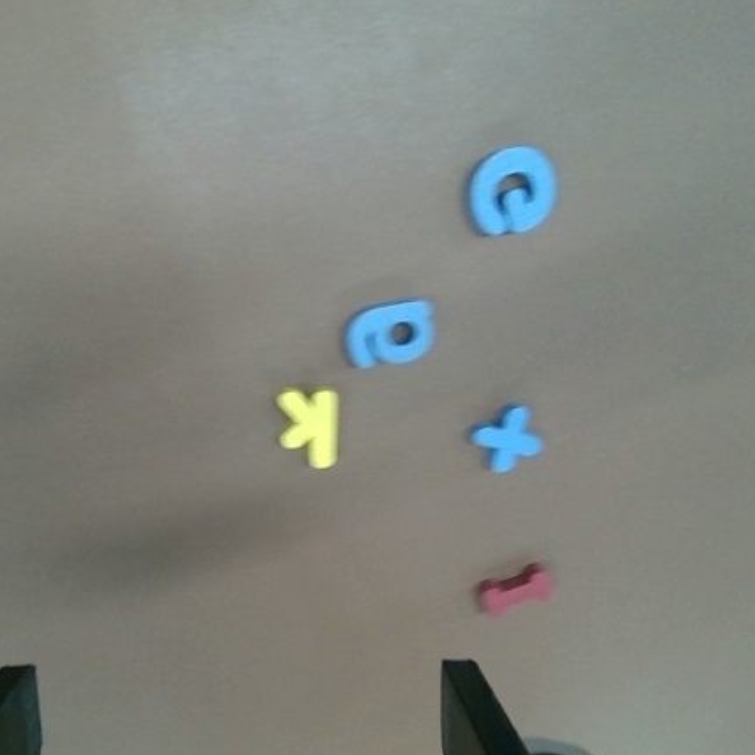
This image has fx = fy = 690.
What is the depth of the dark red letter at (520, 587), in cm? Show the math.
Physical size ~ 3.5 cm
Edges: (480, 602), (550, 577)
Size in pixels = sqrt((550 - 480)**2 + (602 - 577)**2) = 74 px
Distance = focal length * physical size / size in pixels = 690 * 3.5 / 74 = 32.6 cm
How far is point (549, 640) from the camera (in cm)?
34.0
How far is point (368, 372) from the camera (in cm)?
28.1
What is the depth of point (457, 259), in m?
0.269
